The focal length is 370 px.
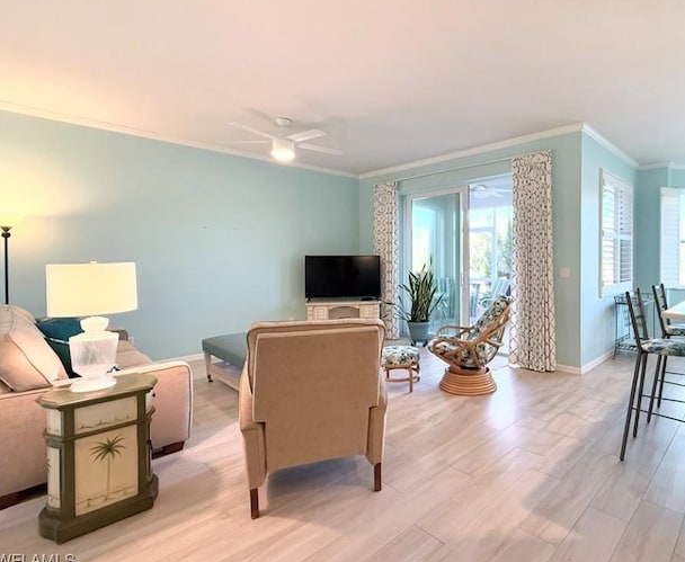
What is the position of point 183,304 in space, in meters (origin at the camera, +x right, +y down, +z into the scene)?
(-1.97, 0.29, 4.63)

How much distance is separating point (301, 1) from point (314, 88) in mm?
1048

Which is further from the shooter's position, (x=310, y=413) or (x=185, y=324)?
(x=185, y=324)

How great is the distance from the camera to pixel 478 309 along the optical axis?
19.4 feet

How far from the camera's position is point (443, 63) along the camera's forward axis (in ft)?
9.12

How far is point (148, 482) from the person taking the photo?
1962mm

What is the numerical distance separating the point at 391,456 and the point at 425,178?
4.26 m

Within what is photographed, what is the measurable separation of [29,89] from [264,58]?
86.5 inches

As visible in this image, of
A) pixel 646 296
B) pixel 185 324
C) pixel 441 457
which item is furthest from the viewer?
pixel 646 296

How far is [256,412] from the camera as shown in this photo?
5.92 ft

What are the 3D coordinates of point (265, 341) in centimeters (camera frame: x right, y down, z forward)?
(-35, 28, 172)

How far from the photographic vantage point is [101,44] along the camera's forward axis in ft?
8.39

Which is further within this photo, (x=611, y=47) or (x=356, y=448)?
(x=611, y=47)

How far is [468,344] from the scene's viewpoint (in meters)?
3.48

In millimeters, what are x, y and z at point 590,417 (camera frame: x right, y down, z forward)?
(1975, 1084, 2978)

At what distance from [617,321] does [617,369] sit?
1.16 meters

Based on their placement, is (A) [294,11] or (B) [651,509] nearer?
(B) [651,509]

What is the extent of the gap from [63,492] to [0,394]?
2.09 ft

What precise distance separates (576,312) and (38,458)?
15.6 ft

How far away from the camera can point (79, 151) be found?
154 inches

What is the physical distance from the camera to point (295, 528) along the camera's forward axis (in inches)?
70.2

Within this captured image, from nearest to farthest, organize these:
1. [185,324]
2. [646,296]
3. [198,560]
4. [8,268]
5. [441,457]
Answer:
1. [198,560]
2. [441,457]
3. [8,268]
4. [185,324]
5. [646,296]

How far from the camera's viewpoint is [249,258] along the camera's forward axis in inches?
205
